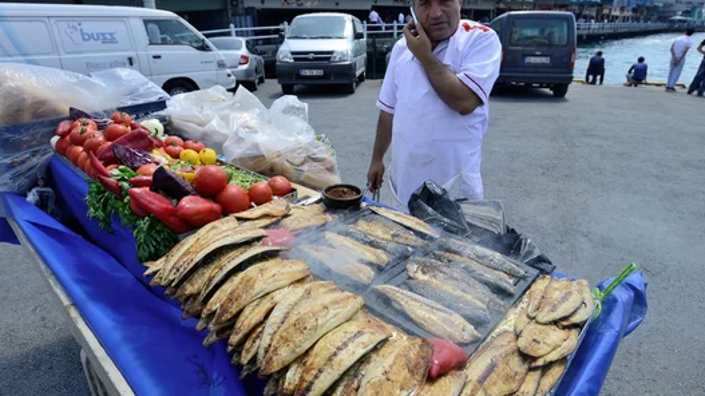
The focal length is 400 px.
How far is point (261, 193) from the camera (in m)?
2.098
